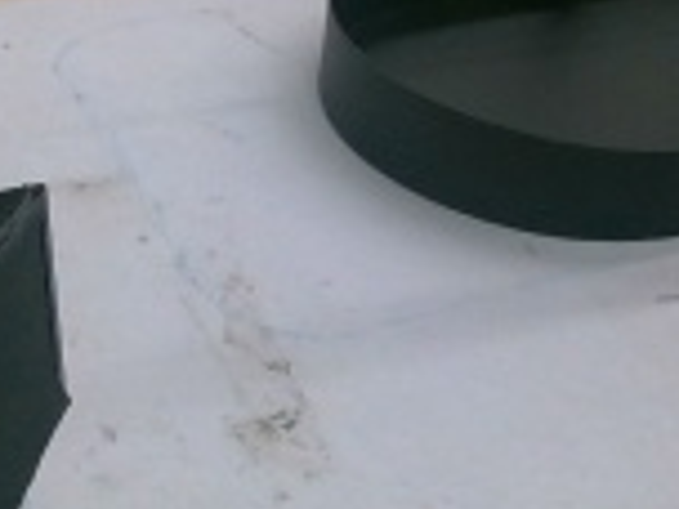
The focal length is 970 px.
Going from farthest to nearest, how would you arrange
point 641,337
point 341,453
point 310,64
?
1. point 310,64
2. point 641,337
3. point 341,453

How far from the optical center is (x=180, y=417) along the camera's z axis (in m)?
0.208

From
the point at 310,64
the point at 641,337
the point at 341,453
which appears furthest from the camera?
the point at 310,64

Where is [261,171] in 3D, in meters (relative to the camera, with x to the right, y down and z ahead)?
(-0.023, -0.024, 0.286)

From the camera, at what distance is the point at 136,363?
0.219 m

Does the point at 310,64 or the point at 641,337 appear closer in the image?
the point at 641,337

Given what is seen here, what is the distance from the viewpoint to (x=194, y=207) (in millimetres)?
268

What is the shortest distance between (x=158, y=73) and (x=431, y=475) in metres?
0.182

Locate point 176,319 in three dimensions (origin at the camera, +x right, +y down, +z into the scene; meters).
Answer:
(-0.039, 0.015, 0.232)

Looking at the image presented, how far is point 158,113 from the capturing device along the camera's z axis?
1.002 feet

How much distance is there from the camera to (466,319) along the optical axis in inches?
9.56

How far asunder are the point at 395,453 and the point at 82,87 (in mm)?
173

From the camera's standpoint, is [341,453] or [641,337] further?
[641,337]

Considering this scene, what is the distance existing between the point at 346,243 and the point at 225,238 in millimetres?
32

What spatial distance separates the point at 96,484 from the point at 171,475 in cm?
1.5

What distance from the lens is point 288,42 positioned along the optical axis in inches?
13.92

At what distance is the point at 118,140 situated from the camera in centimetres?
29.1

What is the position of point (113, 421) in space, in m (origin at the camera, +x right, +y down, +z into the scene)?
(-0.048, 0.035, 0.205)

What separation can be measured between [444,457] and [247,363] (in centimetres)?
4.9

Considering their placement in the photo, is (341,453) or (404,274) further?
(404,274)

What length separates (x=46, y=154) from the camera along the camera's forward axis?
281 mm

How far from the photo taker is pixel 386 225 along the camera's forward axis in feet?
0.888

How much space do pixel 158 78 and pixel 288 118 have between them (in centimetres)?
4.8
